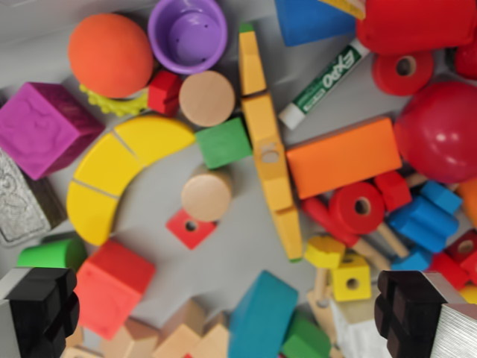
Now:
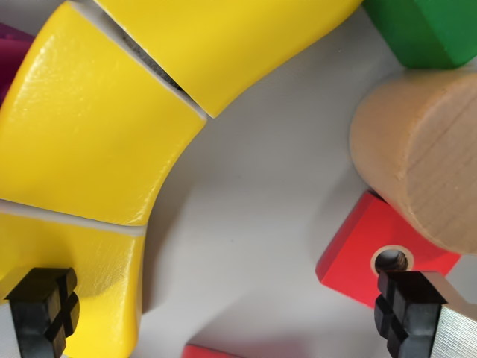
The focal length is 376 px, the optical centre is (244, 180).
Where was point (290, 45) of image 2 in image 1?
[168, 148]
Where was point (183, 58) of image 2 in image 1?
[136, 143]
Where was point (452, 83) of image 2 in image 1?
[199, 173]
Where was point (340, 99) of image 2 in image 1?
[189, 165]
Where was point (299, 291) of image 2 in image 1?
[158, 229]
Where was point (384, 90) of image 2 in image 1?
[198, 168]
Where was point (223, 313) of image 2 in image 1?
[126, 229]
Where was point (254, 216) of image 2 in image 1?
[149, 196]
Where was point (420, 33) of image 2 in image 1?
[204, 157]
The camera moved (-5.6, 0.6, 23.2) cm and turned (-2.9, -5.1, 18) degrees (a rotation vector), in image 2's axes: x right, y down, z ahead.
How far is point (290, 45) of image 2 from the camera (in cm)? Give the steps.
Same point in image 1: (168, 148)
Lens distortion: small
Without the rotation = (168, 148) rotated by (2.9, 5.1, -18) degrees = (193, 149)
Shift in y = 149 - 45 = 104 px
Pixels from centre = 149 - 180 = -31 px
Depth = (focal length * move down - pixels from centre * move ahead) / shift = (376 * 0.6 - (-31) * 23.2) / 104 = (225.6 - (-719.2)) / 104 = 944.8 / 104 = 9.1 cm
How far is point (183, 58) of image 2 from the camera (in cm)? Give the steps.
Same point in image 1: (136, 143)
Lens distortion: small
Without the rotation = (136, 143) rotated by (2.9, 5.1, -18) degrees = (162, 155)
Shift in y = 155 - 58 = 97 px
Pixels from centre = 155 - 180 = -25 px
Depth = (focal length * move down - pixels from centre * move ahead) / shift = (376 * 0.6 - (-25) * 23.2) / 97 = (225.6 - (-580)) / 97 = 805.6 / 97 = 8.3 cm
